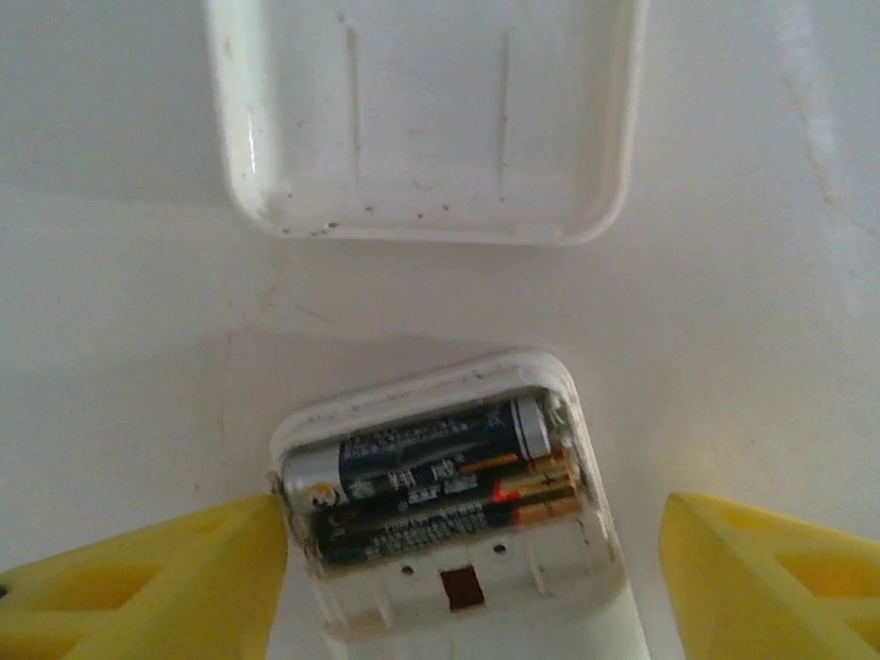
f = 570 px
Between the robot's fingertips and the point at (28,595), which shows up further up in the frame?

the robot's fingertips

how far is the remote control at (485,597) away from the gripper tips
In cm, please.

roughly 1.1 cm

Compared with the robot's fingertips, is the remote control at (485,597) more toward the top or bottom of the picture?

bottom

